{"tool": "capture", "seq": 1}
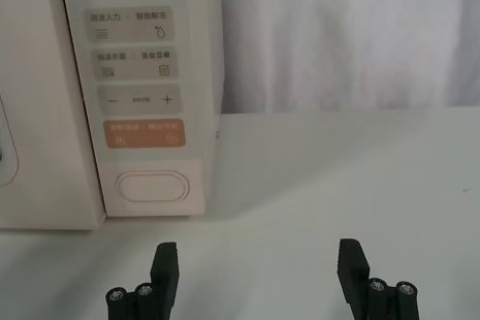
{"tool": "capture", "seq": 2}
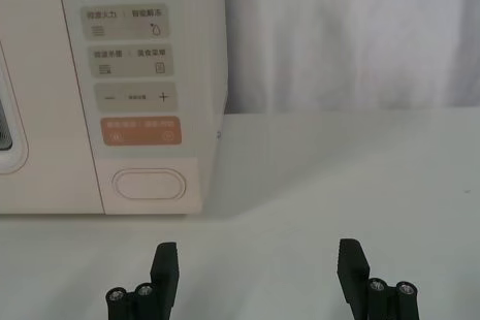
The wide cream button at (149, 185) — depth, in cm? roughly 31.5 cm
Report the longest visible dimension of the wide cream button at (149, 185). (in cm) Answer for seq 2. roughly 5.6 cm
